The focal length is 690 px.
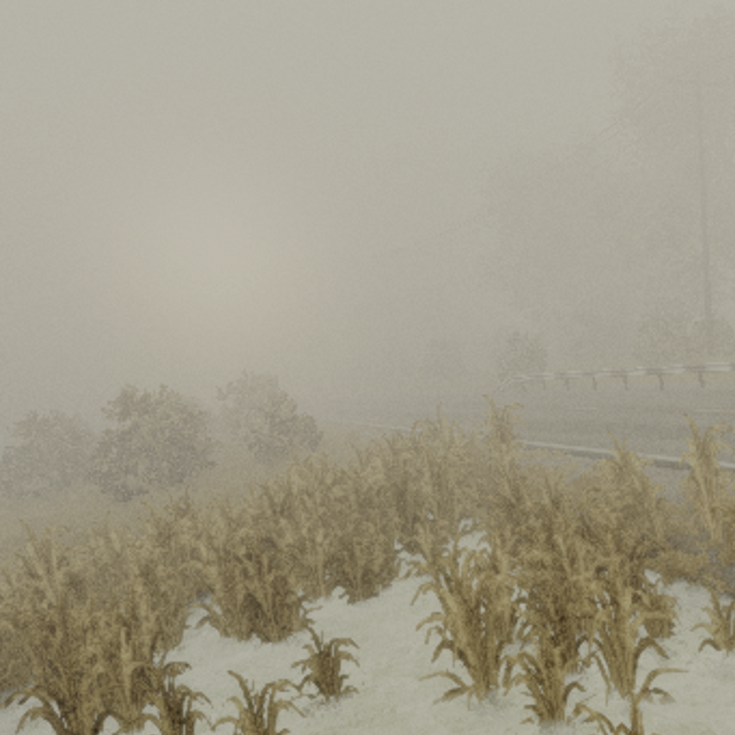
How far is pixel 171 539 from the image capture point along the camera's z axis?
11.2 metres

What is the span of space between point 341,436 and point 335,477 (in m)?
16.5

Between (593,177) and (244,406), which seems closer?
(244,406)

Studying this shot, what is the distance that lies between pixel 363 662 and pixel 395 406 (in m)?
28.6

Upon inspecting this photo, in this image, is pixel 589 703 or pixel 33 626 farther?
pixel 33 626

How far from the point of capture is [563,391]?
2909cm

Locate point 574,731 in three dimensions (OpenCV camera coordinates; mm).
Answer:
(1947, 3451, 5993)

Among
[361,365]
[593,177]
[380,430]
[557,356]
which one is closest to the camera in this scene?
[380,430]

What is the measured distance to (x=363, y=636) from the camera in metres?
9.82

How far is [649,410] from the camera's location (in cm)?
1861

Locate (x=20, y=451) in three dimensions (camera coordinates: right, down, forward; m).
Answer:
(-13.68, 3.61, 29.88)

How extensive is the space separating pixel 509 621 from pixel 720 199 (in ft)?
108

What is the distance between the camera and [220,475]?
77.9 ft

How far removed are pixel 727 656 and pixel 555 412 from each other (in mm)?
16352

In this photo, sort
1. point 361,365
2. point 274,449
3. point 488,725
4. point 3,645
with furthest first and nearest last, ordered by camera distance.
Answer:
point 361,365, point 274,449, point 3,645, point 488,725

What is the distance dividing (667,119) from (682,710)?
34546mm

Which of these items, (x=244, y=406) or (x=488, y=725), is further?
(x=244, y=406)

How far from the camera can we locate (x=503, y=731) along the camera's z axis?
6.82m

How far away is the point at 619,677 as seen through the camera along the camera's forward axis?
6156 millimetres

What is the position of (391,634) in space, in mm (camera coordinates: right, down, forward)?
(364, 3908, 9722)

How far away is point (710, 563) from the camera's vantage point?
8178 mm
